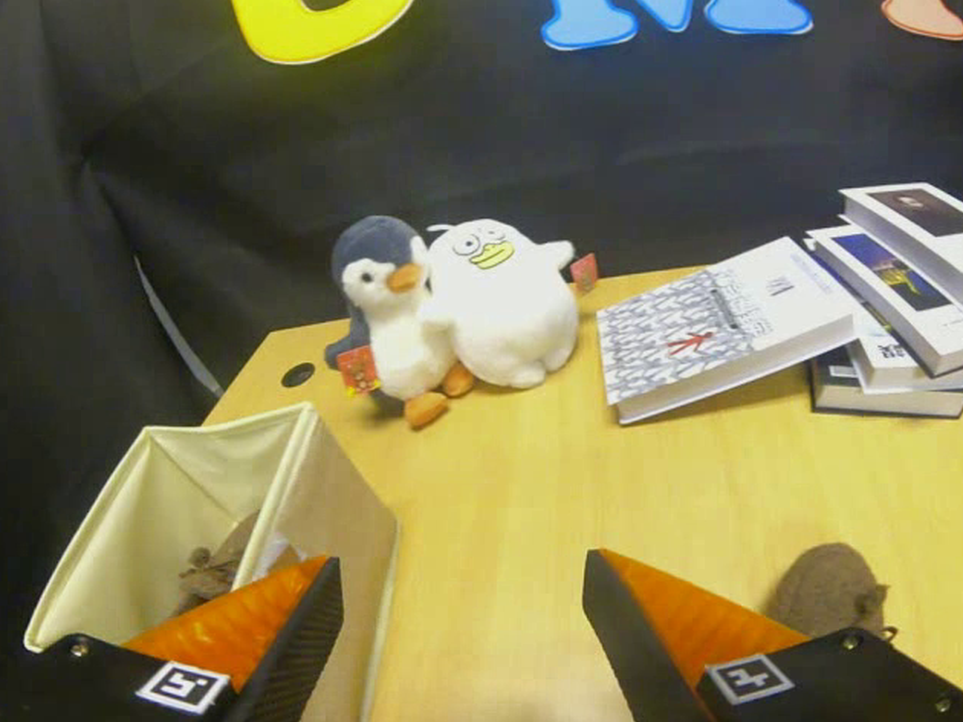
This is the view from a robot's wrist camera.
Does the white plush toy at pixel (505,305) measure wider than 20 centimeters across? (Y/N)
N
Would you say the patterned book at pixel (723,328) or the white plush toy at pixel (505,305) is farther from the camera?
the white plush toy
